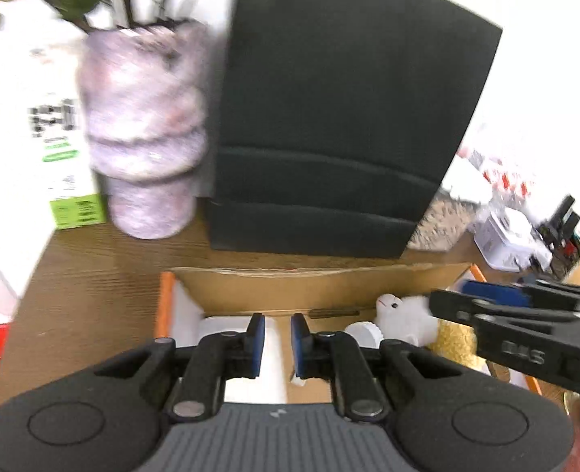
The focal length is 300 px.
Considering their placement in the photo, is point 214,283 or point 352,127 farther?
point 352,127

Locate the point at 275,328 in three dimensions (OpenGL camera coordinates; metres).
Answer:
(-0.012, -0.078, -0.245)

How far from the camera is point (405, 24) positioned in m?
0.204

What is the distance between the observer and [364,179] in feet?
1.034

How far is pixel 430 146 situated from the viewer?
28.7cm

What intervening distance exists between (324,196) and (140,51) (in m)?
0.233

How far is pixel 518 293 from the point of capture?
0.519ft

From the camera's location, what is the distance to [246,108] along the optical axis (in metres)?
0.251

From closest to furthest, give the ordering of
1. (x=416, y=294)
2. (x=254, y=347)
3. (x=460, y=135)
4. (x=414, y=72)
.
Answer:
(x=254, y=347) → (x=414, y=72) → (x=460, y=135) → (x=416, y=294)

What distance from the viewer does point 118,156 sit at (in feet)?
0.802

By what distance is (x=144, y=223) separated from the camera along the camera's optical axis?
0.318 meters

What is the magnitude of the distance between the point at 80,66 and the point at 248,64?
6.64 inches

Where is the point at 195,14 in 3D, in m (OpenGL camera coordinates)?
(-0.098, 0.236, -0.246)

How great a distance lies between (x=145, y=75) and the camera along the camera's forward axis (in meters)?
0.202

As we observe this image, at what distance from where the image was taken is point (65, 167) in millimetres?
266

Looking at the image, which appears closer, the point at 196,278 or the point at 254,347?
the point at 254,347

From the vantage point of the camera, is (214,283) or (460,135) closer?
(214,283)

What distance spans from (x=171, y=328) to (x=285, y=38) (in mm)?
243

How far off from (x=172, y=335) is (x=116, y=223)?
0.708 ft

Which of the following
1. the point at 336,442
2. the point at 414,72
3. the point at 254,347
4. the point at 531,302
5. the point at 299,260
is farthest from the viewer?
the point at 299,260

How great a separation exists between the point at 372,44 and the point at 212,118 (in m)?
0.170

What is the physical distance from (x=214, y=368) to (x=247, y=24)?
0.242 meters

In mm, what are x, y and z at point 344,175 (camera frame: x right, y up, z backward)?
(57, 64, -309)
